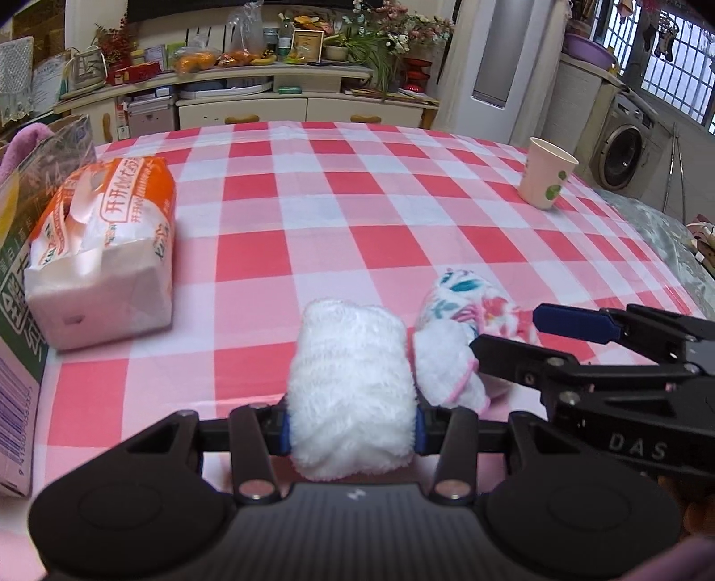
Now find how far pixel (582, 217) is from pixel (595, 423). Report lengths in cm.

44.3

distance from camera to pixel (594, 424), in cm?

7.7

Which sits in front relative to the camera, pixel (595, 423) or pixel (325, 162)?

pixel (595, 423)

